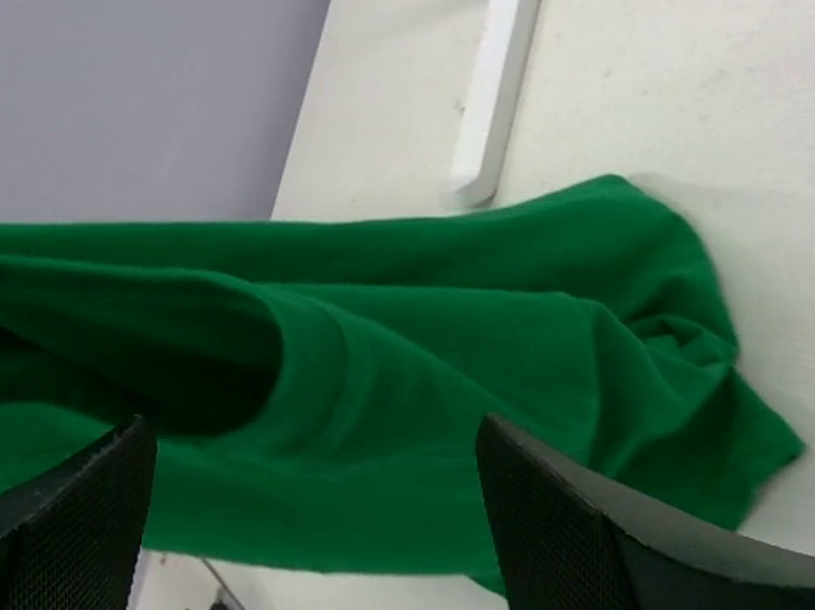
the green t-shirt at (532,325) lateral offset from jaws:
right 7.1 centimeters
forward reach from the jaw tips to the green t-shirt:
6.8 centimeters
